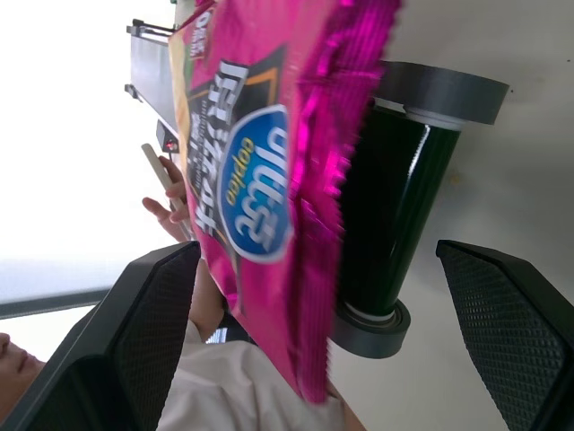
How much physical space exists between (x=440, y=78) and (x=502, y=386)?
0.077 m

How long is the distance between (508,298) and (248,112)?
0.084m

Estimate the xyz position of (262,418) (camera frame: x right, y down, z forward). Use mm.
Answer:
(-32, 289, 506)

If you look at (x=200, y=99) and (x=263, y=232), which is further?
(x=200, y=99)

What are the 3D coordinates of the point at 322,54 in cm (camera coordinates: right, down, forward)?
(0.7, -3.3, 6.8)

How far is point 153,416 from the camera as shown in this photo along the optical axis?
72mm

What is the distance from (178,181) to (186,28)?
33.2cm

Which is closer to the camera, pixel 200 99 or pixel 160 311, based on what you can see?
pixel 160 311

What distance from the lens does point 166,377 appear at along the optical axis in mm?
79

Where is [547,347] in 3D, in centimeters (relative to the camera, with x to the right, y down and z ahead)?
(4.6, 2.2, 6.0)

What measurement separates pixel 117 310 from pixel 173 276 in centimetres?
2.1

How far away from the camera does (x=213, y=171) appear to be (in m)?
0.137

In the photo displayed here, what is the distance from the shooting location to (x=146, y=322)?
0.069 m

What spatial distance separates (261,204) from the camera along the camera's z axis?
0.099 m

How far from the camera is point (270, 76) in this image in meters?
0.093

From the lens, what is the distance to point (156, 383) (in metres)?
0.073

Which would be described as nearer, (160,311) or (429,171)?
(160,311)

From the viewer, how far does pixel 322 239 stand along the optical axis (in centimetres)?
7.6

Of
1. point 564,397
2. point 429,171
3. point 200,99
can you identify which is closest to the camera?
point 564,397

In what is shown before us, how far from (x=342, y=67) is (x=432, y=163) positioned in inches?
2.06

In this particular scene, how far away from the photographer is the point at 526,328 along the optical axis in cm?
6.6

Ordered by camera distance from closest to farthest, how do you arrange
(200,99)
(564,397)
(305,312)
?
1. (564,397)
2. (305,312)
3. (200,99)

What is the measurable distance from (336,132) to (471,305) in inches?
2.17
